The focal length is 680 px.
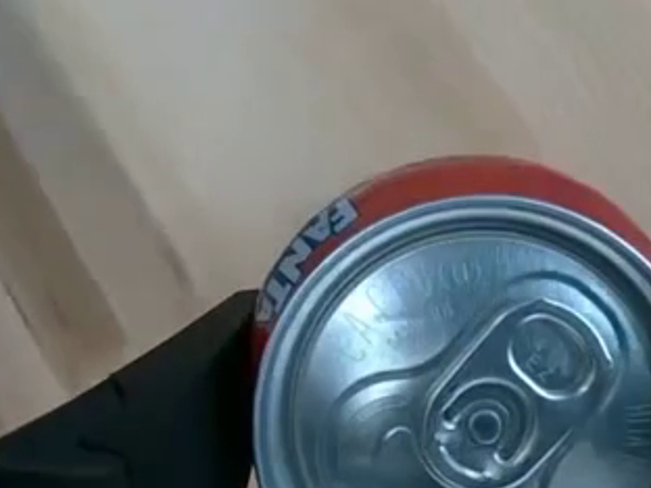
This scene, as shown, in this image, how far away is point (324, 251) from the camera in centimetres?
7.7

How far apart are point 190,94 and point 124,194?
0.169 m

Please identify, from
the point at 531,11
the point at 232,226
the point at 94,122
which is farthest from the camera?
the point at 94,122

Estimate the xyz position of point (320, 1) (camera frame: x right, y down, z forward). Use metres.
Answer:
(-0.001, -0.071, 0.195)

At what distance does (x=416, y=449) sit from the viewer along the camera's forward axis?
75 millimetres

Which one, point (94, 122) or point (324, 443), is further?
point (94, 122)

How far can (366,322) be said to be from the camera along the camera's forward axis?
0.249 feet

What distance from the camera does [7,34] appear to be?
1.209 ft

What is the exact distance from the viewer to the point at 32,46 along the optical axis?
0.367 meters

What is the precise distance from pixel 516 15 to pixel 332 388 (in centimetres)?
14.7

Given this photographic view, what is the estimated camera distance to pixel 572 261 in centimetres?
7.3

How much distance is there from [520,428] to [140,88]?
177mm

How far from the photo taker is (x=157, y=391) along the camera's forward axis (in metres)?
0.076

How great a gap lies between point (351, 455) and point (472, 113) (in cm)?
13.5

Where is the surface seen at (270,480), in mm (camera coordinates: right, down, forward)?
(-6, 26, 78)

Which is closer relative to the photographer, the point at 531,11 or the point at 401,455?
the point at 401,455

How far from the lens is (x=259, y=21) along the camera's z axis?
0.656ft
